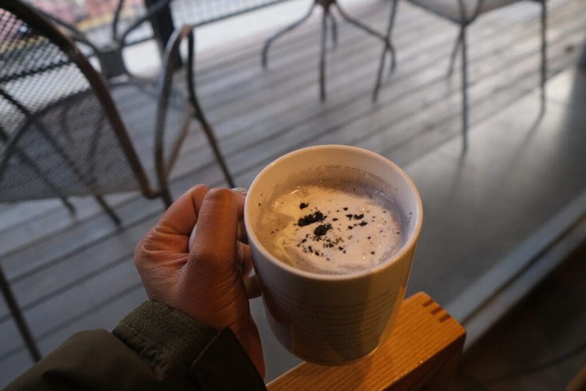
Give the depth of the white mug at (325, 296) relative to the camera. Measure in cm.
28.8 centimeters
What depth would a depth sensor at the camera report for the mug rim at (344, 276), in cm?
28.0 centimeters
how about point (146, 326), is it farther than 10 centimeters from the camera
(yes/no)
Yes
